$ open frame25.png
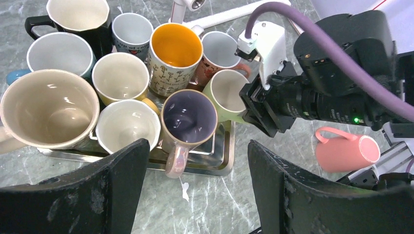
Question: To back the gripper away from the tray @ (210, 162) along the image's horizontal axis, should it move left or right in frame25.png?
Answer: left

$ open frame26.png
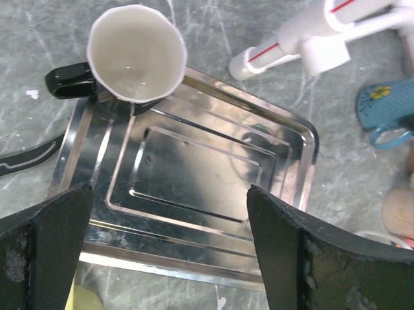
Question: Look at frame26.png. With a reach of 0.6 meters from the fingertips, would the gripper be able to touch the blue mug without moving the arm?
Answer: yes

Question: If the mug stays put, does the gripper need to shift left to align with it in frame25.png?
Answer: no

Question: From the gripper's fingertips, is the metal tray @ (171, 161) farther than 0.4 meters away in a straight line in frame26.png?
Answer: no

